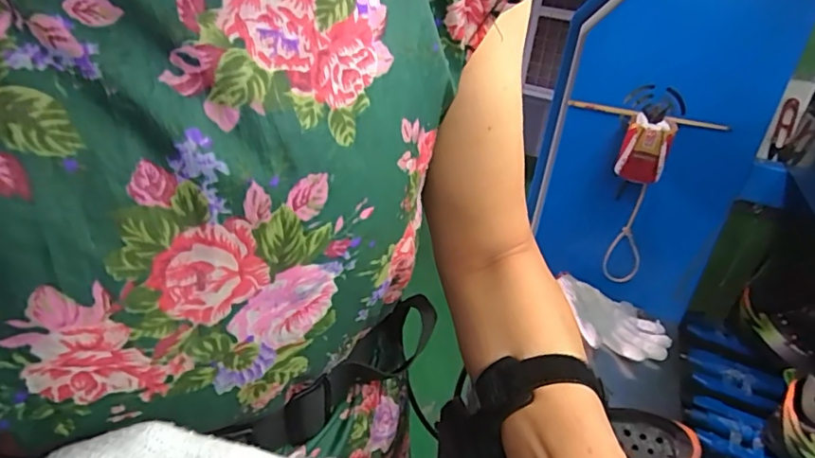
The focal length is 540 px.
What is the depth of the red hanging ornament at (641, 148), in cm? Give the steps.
Edge pixels: (666, 118), (642, 184)
Real size ≈ 10.5 cm
Apparent size = √((666 - 642)² + (184 - 118)²) = 70 px
Distance from the camera = focal length · real size / apparent size = 540 · 10.5 / 70 = 81.0 cm
